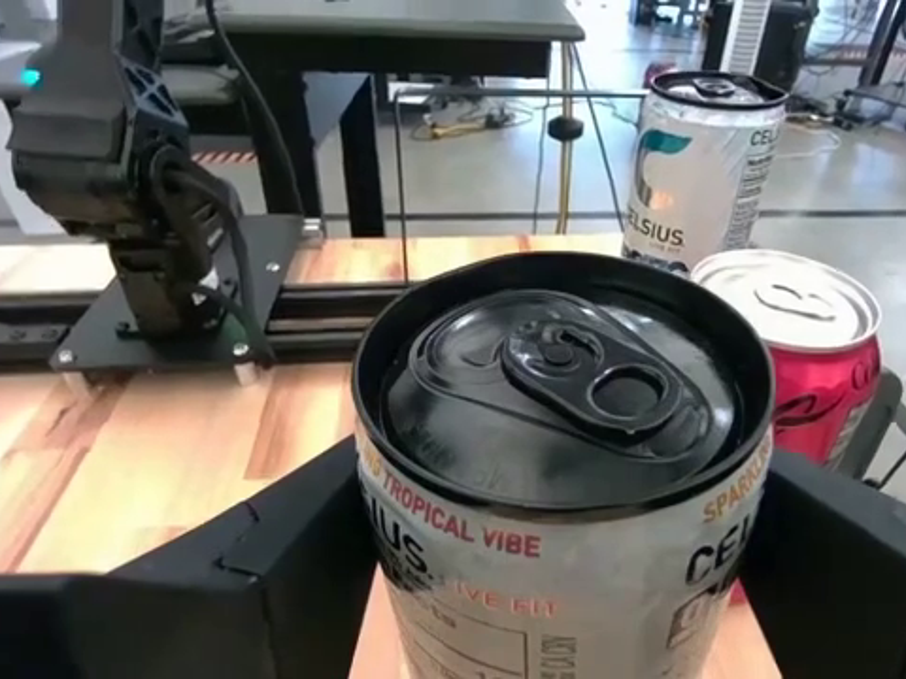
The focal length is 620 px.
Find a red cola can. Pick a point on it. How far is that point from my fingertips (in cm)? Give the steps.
Where the fingertips would meet: pixel (562, 448), depth ≈ 10.9 cm
Red cola can: pixel (812, 312), depth ≈ 17.9 cm
Ahead = object depth − fingertip depth = 17.9 − 10.9 = 7.0 cm
Right of the fingertips ≈ 8.0 cm
Down from the fingertips ≈ -2.8 cm
Straight-line distance = √(ahead² + right² + down²) = √(7.0² + 8.0² + (-2.8)²) = 11.0 cm
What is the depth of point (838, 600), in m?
0.07
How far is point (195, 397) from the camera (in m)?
0.39
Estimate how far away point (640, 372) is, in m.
0.09
